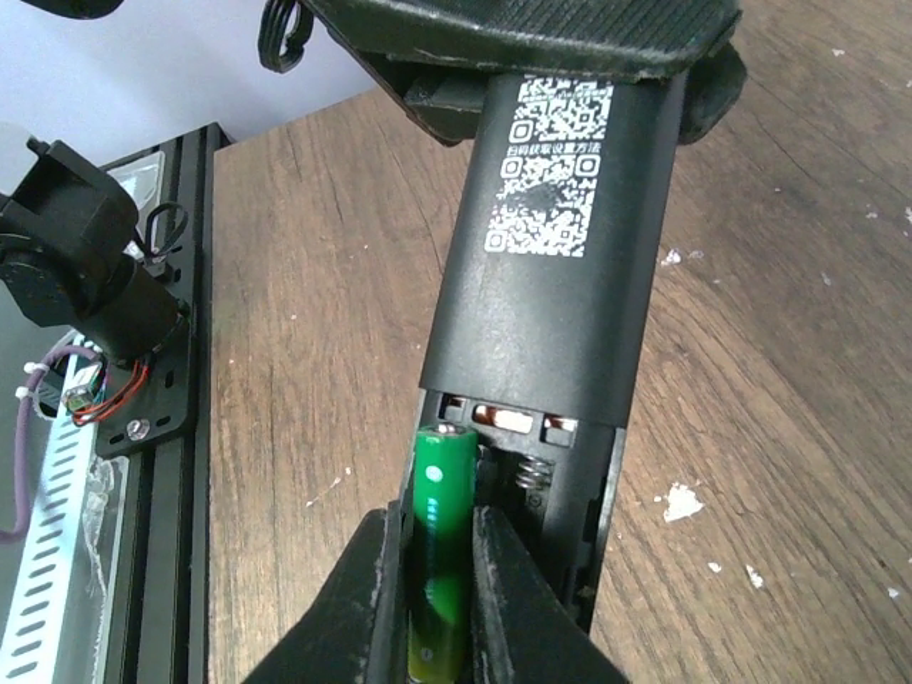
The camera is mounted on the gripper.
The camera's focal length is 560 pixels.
### how much distance between gripper fingers and the green battery
About 21 mm from the green battery.

### up or down in the picture so the gripper points at the spring
Shift up.

### Is the spring left or right of the robot hand?
Going by the photo, right.

